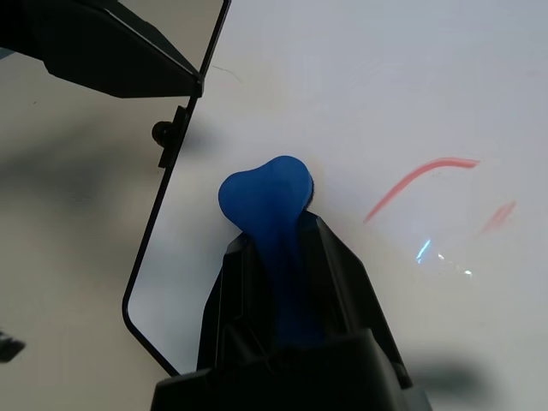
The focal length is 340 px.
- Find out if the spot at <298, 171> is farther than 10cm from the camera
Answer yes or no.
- yes
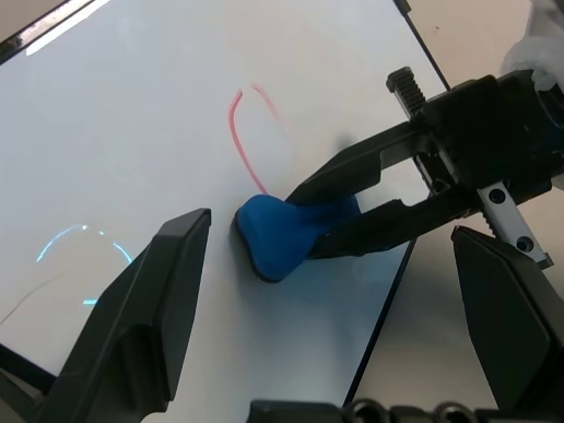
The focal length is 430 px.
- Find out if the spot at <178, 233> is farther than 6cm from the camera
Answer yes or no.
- yes
